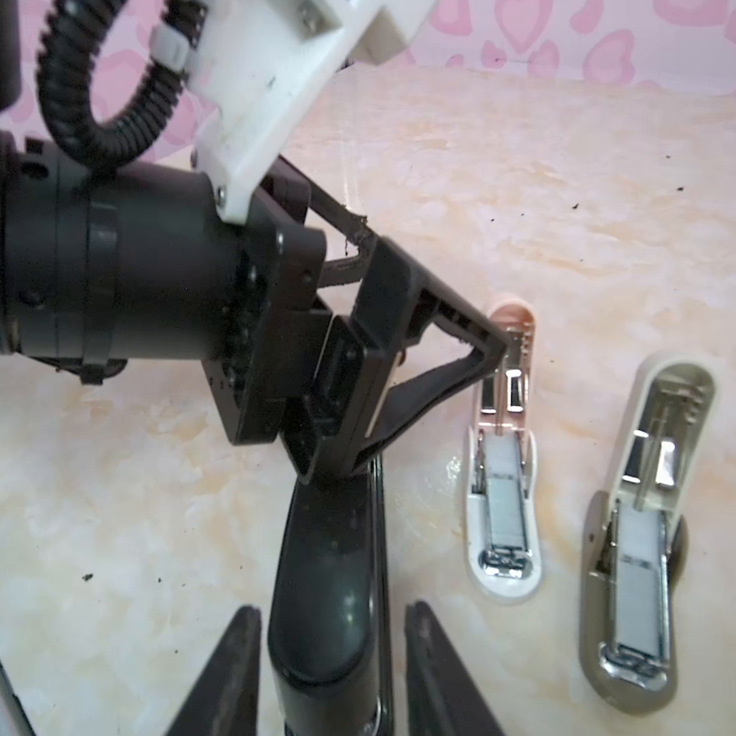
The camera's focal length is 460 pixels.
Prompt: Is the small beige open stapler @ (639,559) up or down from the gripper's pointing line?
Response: down

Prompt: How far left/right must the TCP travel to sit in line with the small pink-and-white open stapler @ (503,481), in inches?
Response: right 2.9

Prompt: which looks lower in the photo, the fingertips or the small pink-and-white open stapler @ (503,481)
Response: the fingertips

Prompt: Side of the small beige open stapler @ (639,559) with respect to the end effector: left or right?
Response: right

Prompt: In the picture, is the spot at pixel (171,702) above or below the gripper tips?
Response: below

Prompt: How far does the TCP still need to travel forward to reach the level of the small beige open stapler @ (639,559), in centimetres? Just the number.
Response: 5.3

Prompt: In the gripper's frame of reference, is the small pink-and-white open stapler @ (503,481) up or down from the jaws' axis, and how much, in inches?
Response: down 1.4

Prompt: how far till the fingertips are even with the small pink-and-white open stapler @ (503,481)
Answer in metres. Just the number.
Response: 0.086

